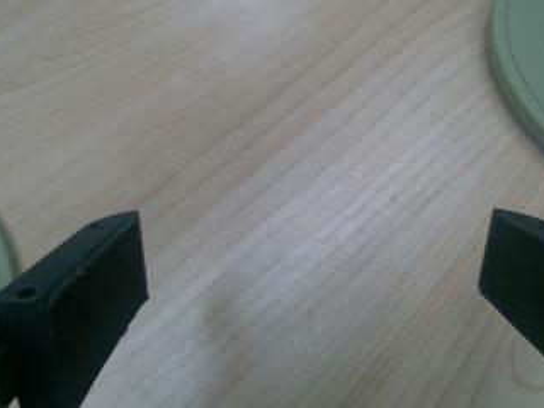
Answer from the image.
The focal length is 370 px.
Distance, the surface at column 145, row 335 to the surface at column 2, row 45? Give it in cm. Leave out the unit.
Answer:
17.3
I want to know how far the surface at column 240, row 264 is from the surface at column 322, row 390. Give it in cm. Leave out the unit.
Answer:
4.9
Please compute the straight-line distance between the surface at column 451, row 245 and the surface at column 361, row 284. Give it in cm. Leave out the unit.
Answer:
3.4
